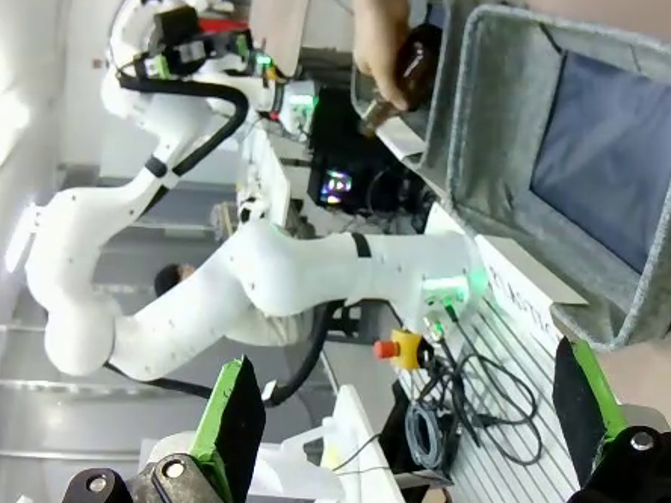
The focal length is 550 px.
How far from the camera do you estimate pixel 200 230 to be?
529.5 centimetres

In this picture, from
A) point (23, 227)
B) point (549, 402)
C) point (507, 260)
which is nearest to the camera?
point (507, 260)

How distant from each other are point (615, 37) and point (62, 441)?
3498mm

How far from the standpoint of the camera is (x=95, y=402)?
10.899 ft

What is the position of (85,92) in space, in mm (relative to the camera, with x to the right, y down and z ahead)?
(-2615, -1605, 5151)

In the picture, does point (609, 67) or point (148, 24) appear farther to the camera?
point (148, 24)

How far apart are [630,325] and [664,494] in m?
0.288

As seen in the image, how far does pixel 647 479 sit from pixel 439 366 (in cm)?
95.5

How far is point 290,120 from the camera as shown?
2.004 meters

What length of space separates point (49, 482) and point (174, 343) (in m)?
2.597

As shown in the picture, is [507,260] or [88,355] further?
[88,355]

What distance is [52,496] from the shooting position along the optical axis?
2.594 m

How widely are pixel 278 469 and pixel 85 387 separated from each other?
9.188 ft

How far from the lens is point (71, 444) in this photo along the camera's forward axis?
298.0 cm

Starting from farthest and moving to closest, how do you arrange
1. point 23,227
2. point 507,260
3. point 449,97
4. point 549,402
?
point 23,227 > point 549,402 > point 449,97 > point 507,260

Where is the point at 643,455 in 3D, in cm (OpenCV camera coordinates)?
(5.7, 3.9, 8.8)

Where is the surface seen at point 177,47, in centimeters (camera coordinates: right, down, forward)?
(-20.2, -25.3, 64.3)

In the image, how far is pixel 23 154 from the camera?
158.77 inches

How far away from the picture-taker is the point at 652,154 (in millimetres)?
404

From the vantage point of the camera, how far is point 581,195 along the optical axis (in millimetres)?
488

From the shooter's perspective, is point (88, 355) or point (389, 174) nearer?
point (88, 355)

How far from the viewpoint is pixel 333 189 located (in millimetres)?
2403

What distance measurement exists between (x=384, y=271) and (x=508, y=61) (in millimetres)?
458
